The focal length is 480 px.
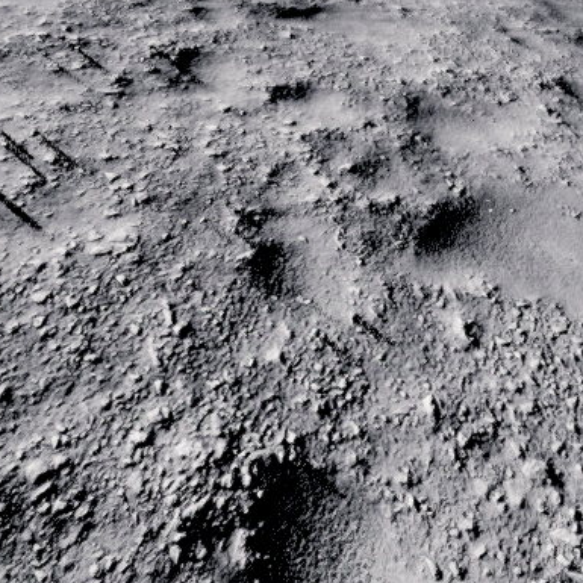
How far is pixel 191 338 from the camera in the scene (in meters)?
2.22

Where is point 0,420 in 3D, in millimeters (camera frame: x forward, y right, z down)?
(1733, -1126, 499)

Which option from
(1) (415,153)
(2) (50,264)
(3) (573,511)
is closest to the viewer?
(3) (573,511)

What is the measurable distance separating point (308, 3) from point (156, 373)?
5.97 meters

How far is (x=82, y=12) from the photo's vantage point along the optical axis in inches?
183

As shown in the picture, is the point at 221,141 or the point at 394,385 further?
the point at 221,141

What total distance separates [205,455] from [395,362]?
105 cm

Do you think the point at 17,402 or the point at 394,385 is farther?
the point at 394,385

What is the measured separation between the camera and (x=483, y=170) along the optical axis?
4011 millimetres

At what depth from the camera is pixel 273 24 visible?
550cm

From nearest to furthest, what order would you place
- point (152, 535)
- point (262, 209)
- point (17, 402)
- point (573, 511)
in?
point (152, 535) < point (17, 402) < point (573, 511) < point (262, 209)

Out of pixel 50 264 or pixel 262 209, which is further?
pixel 262 209

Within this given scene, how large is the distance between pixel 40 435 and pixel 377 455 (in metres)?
1.35

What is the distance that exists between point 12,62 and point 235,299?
301 cm

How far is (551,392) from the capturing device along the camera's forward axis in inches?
100

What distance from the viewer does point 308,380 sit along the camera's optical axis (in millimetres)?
2232

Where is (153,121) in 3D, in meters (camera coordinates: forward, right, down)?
(3.47, -1.04, -1.26)

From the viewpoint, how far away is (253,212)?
2979 millimetres

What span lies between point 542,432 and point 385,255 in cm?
119

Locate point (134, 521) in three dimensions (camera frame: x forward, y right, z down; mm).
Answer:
(1643, -558, 807)

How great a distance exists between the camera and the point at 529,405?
2456mm

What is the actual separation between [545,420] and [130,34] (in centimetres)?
464

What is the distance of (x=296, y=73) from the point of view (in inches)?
183
